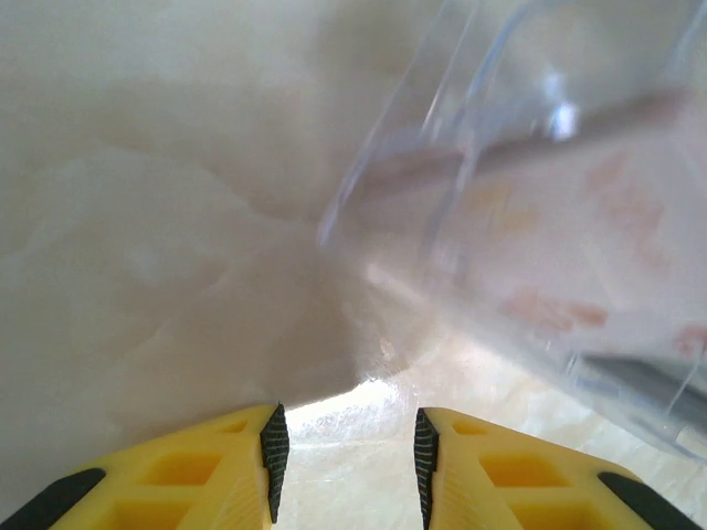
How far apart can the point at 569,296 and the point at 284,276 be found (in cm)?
9.3

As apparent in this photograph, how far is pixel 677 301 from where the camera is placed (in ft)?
0.543

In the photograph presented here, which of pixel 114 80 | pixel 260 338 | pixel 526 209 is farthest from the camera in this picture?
pixel 526 209

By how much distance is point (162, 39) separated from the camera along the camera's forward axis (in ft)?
0.224

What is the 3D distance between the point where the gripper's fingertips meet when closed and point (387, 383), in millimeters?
17

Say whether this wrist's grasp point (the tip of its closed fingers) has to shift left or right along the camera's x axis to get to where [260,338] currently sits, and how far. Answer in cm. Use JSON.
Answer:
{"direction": "left", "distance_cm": 1.8}

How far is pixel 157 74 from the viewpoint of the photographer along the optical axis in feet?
0.226

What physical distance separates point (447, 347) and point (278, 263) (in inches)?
2.07

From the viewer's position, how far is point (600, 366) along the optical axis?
0.150 meters

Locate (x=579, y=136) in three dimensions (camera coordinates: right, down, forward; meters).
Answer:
(0.064, -0.036, 0.119)

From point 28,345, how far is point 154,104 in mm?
44

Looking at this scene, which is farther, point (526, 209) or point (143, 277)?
point (526, 209)

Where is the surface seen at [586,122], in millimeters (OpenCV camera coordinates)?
(66, -40, 119)

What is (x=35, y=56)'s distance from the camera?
0.061 metres

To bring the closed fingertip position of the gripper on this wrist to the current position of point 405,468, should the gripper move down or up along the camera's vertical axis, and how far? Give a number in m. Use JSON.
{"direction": "down", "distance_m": 0.019}

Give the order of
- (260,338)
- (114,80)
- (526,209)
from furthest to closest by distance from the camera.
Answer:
(526,209), (260,338), (114,80)

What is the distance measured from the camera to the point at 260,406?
8.8cm

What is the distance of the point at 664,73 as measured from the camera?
0.428ft

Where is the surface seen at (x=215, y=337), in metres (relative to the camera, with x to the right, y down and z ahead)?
(-0.025, 0.013, 0.083)

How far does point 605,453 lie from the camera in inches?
6.53

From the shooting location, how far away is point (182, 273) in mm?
78

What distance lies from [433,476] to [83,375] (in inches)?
2.61

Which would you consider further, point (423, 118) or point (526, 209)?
point (526, 209)

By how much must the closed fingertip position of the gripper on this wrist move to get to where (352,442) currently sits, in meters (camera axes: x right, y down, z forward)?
(0.001, 0.008, 0.012)

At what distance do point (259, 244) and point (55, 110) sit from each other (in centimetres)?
3.8

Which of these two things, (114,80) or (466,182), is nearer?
(114,80)

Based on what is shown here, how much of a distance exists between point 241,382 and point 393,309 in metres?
0.038
